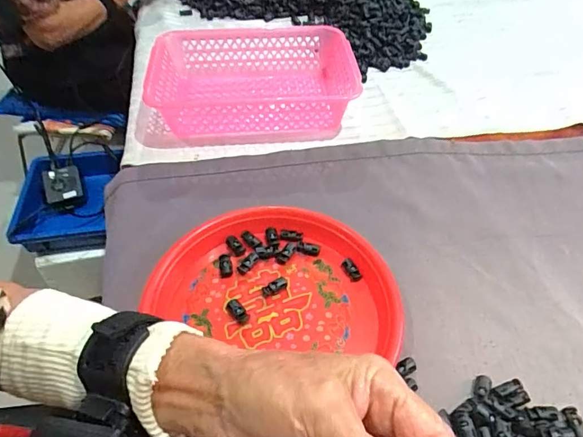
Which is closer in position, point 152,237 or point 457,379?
point 457,379

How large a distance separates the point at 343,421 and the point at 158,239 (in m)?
0.438

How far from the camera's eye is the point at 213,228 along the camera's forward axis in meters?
0.522

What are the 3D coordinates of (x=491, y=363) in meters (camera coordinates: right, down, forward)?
(0.197, 0.143, 0.445)

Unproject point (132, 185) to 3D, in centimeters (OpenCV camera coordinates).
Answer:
(-21.5, -4.5, 59.6)

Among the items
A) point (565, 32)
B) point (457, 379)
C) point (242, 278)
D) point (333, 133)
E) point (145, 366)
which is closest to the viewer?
point (145, 366)

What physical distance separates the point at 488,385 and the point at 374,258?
6.44 inches

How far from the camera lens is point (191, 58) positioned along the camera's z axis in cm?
76.3

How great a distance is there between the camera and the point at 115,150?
104.5 centimetres

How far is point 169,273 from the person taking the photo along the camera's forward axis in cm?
49.8

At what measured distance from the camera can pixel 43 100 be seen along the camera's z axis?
1047 mm

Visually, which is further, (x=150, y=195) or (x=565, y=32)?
(x=565, y=32)

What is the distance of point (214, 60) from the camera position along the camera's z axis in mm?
770

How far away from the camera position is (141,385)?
0.236 metres

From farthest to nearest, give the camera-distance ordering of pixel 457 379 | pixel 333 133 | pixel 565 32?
pixel 565 32, pixel 333 133, pixel 457 379

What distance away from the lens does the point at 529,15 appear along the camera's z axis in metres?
0.938

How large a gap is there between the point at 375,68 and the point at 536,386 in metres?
0.581

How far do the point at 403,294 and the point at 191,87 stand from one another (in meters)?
0.490

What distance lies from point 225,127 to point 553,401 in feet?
1.697

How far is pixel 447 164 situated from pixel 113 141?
31.08 inches

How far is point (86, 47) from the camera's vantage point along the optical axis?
93.9 cm

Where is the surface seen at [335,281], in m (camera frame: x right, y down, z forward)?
(0.049, 0.070, 0.499)

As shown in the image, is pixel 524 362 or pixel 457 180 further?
pixel 457 180
